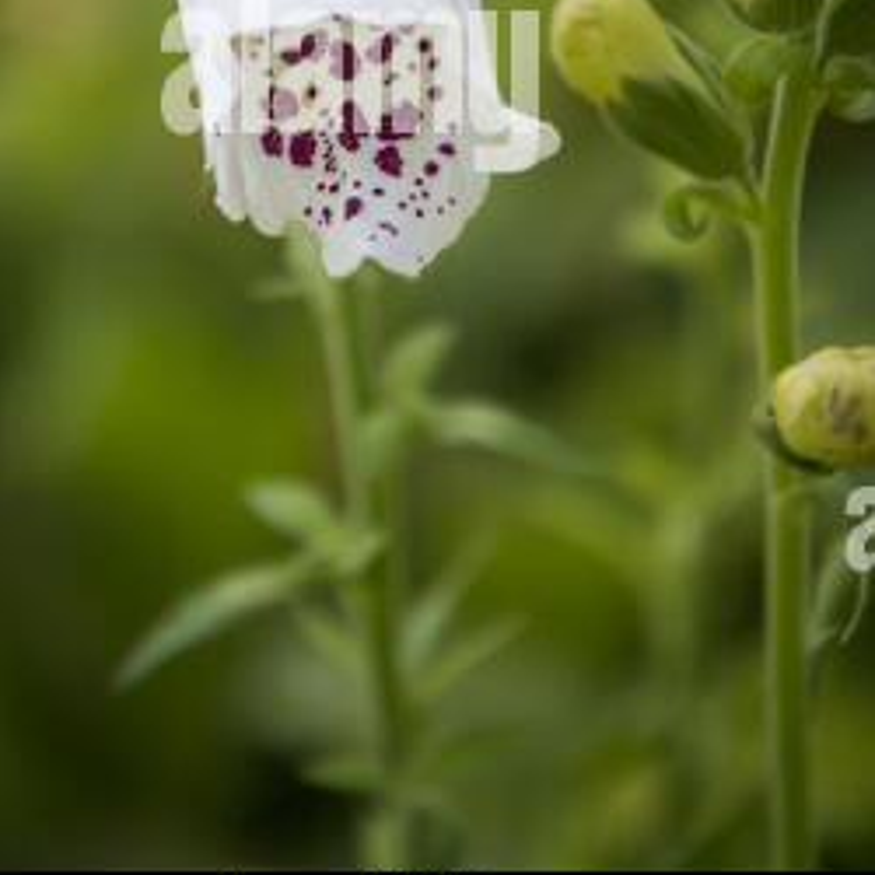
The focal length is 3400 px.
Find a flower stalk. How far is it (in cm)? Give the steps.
Pixel: (782, 481)
Opposite edges: (789, 82), (789, 866)
Apparent size = 866 - 82 = 784 px
Physical size ~ 5.9 cm
Depth = focal length * physical size / apparent size = 3400 * 5.9 / 784 = 25.6 cm
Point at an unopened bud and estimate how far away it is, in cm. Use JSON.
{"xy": [642, 75], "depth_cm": 25.5}
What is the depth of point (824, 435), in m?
0.241
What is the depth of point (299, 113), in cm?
25.0
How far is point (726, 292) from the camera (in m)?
0.348
